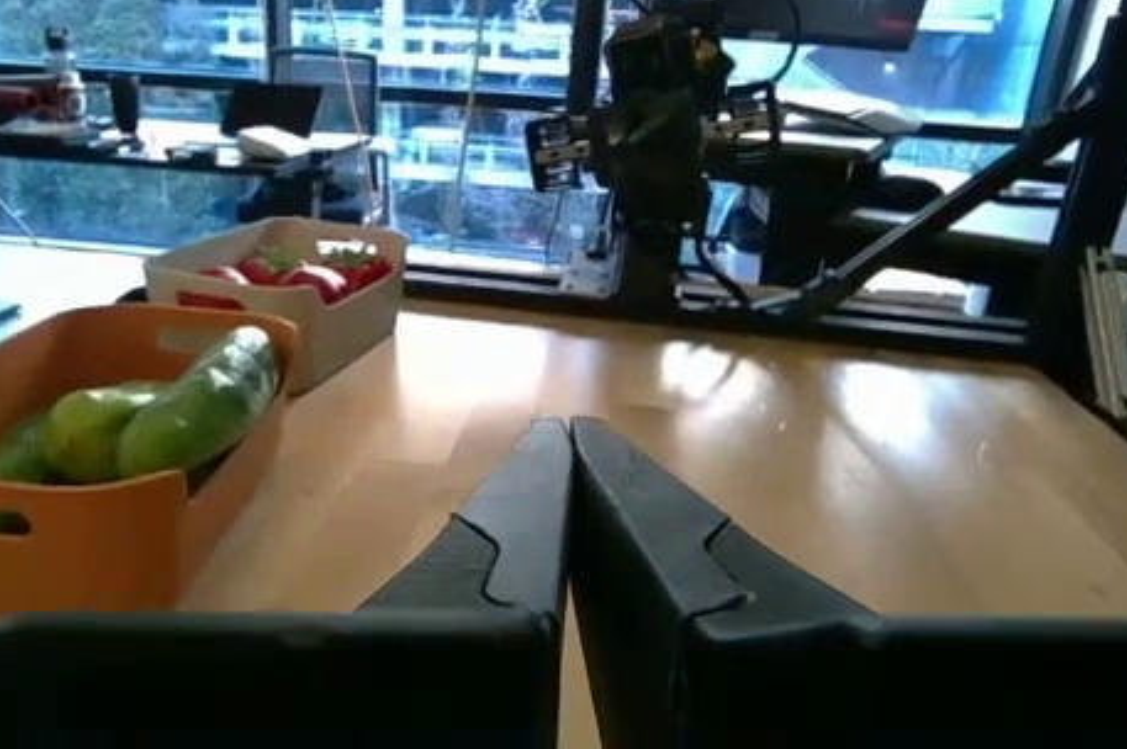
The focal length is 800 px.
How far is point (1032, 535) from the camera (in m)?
0.445
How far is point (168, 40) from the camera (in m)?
3.296
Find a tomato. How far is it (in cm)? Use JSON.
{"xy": [311, 277], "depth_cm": 61.2}
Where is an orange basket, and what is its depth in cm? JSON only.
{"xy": [109, 553], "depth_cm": 30.9}
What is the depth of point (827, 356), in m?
0.700
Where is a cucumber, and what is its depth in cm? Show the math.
Position in the image: (191, 425)
Opposite edges: (176, 382), (229, 444)
Size in the image = sqrt((229 - 176)^2 + (444 - 382)^2) = 82 px
Actual size: about 3.7 cm
Distance from the camera = focal length * actual size / size in the image = 800 * 3.7 / 82 = 36.1 cm
